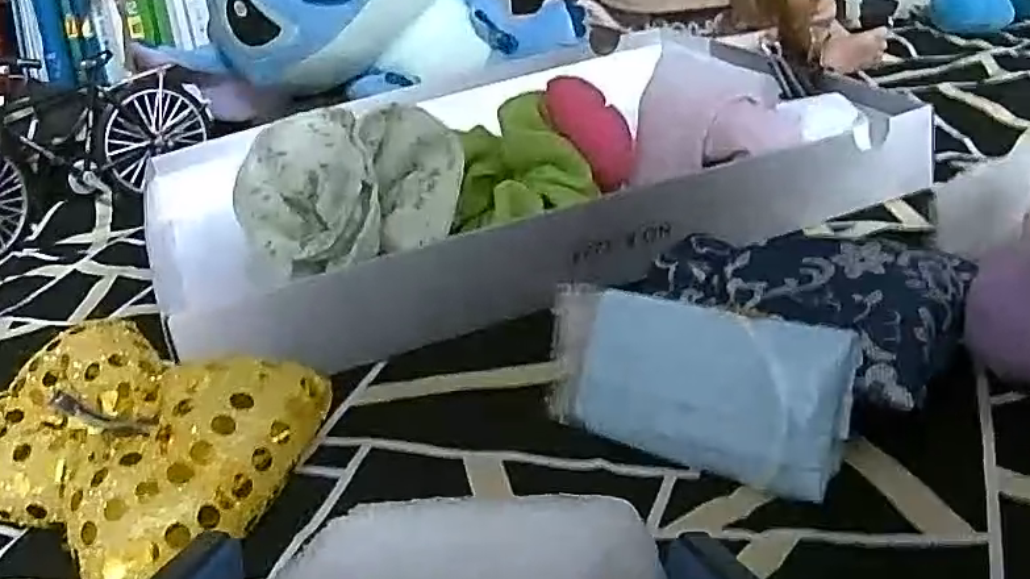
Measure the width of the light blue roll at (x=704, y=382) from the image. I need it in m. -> 0.040 m
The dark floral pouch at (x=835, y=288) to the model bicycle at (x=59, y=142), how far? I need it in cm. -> 44.5 cm
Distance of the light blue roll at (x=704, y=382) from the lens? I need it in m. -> 0.239 m
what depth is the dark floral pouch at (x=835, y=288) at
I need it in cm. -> 25.1 cm
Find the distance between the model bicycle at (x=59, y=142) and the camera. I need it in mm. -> 532 mm
